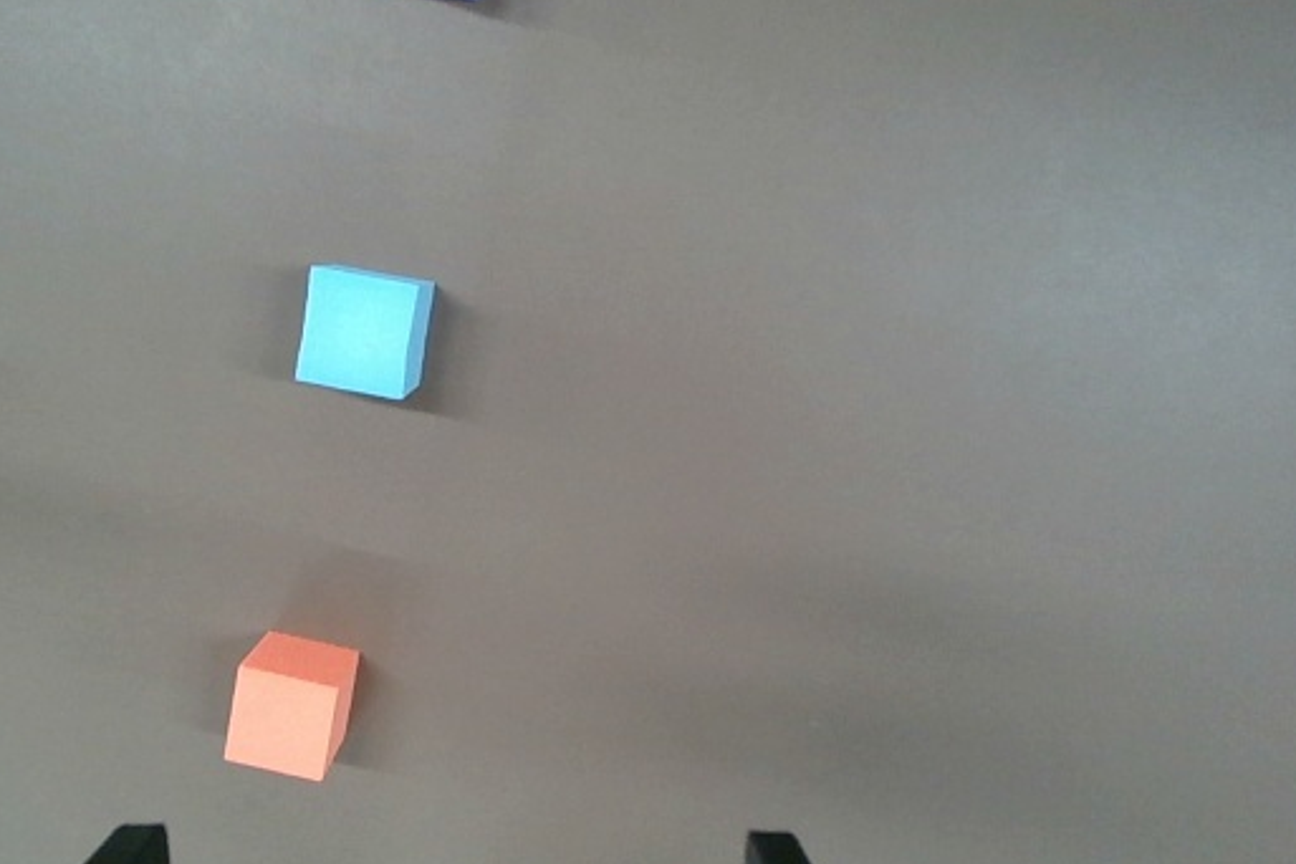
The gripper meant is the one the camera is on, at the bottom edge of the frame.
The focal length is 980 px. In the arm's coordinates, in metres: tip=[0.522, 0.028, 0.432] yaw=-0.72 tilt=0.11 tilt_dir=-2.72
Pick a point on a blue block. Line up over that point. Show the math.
Blue block: pixel (365, 329)
Where the gripper would land: (540, 439)
Error right in the image ~ -0.089 m
Error up in the image ~ 0.070 m
Image right, in the arm's axes = (cos(yaw), sin(yaw)) = (cos(-0.72), sin(-0.72)) = (0.752, -0.659)
Image up, in the arm's axes = (-sin(yaw), cos(yaw)) = (0.659, 0.752)
Move = error right * image right + error up * image up = -0.089 * (0.752, -0.659) + 0.070 * (0.659, 0.752) = (-0.021, 0.111) m
Goal = tip + move = (0.522, 0.028) + (-0.021, 0.111) = (0.501, 0.139) m
Distance to move = sqrt((-0.021)**2 + 0.111**2) = 0.113 m
Lined up before moving (within 0.02 m)? 0.113 >= 0.02, so no
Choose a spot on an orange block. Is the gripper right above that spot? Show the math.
Orange block: pixel (291, 688)
Where the gripper would land: (540, 439)
Error right in the image ~ -0.143 m
Error up in the image ~ -0.135 m
Image right, in the arm's axes = (cos(yaw), sin(yaw)) = (cos(-0.72), sin(-0.72)) = (0.752, -0.659)
Image up, in the arm's axes = (-sin(yaw), cos(yaw)) = (0.659, 0.752)
Move = error right * image right + error up * image up = -0.143 * (0.752, -0.659) + (-0.135) * (0.659, 0.752) = (-0.197, -0.007) m
Goal = tip + move = (0.522, 0.028) + (-0.197, -0.007) = (0.325, 0.021) m
Distance to move = sqrt((-0.197)**2 + (-0.007)**2) = 0.197 m
Lined up (within 0.02 m)? 0.197 >= 0.02, so no
